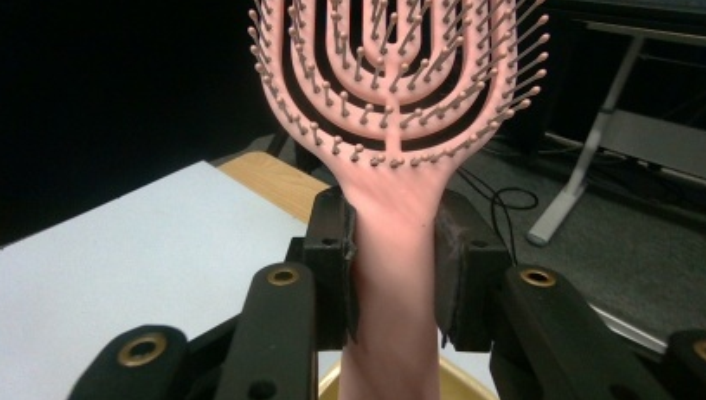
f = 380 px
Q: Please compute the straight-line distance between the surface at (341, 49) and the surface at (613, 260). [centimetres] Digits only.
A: 152
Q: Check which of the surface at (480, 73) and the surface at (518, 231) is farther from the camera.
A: surface at (518, 231)
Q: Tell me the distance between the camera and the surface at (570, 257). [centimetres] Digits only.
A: 130
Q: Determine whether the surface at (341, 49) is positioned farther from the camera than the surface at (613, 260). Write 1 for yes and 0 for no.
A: 0
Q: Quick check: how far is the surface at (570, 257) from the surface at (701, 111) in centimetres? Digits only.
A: 62
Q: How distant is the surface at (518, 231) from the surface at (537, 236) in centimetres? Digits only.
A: 9
